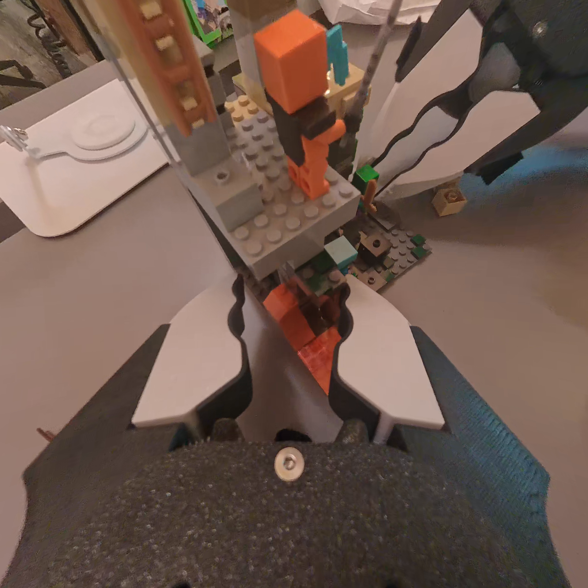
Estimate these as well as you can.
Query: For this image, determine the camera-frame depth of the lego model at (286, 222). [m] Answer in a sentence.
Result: The camera is separated from the lego model at (286, 222) by 0.086 m.
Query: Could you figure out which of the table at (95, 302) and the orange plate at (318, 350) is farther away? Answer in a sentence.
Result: Of the table at (95, 302) and the orange plate at (318, 350), the one with the larger depth is the table.
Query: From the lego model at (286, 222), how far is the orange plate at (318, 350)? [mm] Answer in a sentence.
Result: The lego model at (286, 222) and the orange plate at (318, 350) sit about 97 mm from each other.
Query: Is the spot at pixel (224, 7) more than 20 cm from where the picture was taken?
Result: yes
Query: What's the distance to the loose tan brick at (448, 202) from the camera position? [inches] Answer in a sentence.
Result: The range from the camera to the loose tan brick at (448, 202) is 7.6 in.
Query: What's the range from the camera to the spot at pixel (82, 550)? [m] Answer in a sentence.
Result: The camera is separated from the spot at pixel (82, 550) by 0.038 m.
